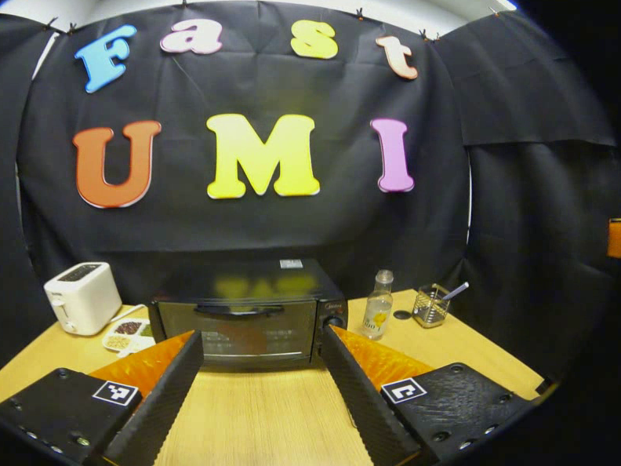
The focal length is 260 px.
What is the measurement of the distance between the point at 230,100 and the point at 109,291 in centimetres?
71.1

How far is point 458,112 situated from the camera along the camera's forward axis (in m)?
0.833

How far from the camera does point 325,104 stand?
2.316 feet

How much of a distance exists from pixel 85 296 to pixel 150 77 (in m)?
0.748

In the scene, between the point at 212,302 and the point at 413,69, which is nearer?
the point at 212,302

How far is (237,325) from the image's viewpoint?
0.345 m

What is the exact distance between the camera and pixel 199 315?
328 millimetres

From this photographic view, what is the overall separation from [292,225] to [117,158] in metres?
0.569

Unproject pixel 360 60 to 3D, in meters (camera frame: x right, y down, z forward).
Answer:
(0.218, -0.692, 0.687)

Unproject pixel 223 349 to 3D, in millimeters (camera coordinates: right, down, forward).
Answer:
(-136, 222, 356)

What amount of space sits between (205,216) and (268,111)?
0.399 meters

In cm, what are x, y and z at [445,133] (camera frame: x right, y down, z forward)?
(56.3, -43.3, 82.7)

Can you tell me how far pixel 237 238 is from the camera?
0.668 metres

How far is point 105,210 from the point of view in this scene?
1.750 ft

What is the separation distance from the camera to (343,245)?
2.506ft

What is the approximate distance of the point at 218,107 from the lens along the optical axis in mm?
613

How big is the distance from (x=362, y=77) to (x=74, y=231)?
1.107 meters

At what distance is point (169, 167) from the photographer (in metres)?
0.590

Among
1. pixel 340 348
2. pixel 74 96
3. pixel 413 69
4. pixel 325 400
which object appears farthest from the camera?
pixel 413 69

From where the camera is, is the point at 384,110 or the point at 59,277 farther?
the point at 384,110

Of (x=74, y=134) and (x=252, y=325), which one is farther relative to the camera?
(x=74, y=134)

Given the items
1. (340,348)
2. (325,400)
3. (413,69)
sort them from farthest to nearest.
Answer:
(413,69)
(325,400)
(340,348)

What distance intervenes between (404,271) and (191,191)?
0.765 metres
